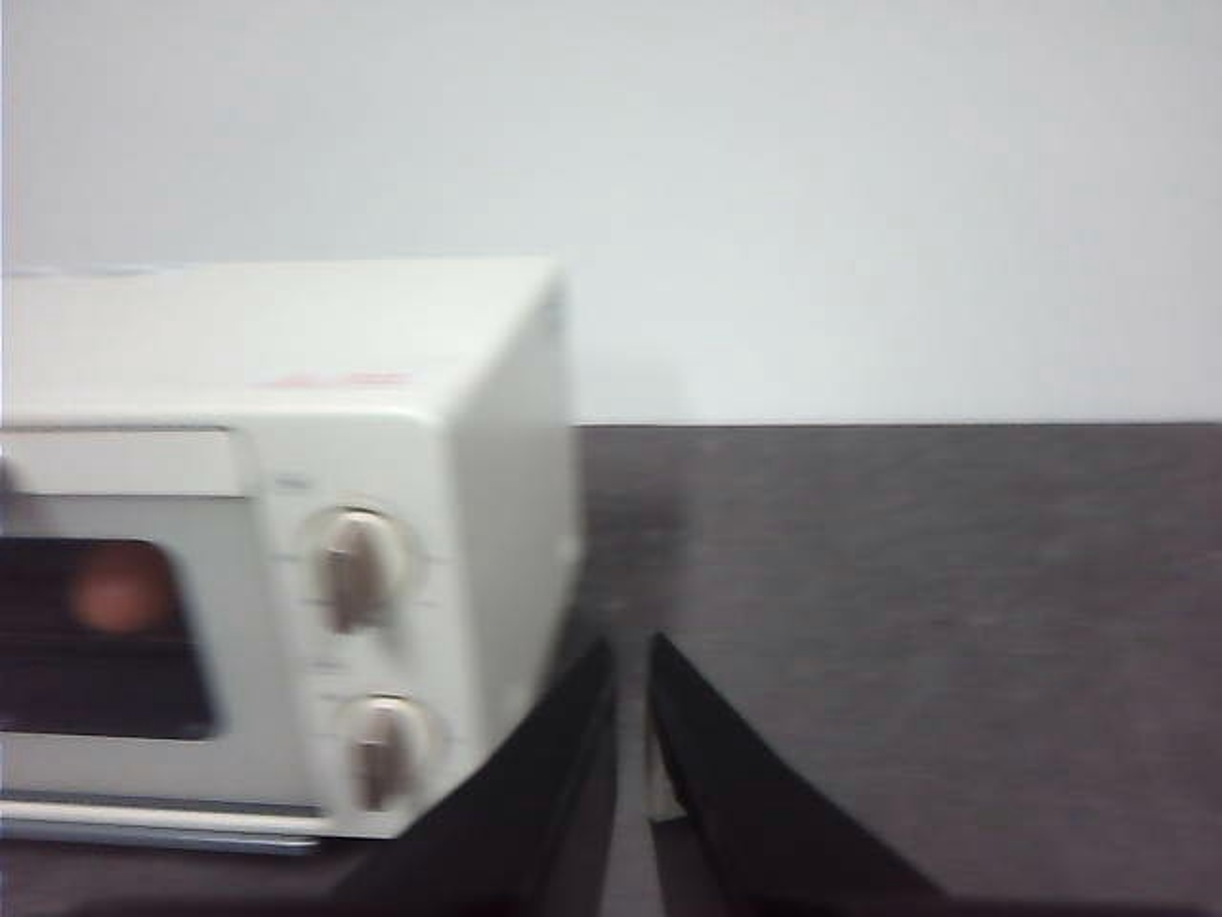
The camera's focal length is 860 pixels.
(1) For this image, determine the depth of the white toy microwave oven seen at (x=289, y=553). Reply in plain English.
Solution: I'd say 280 millimeters.
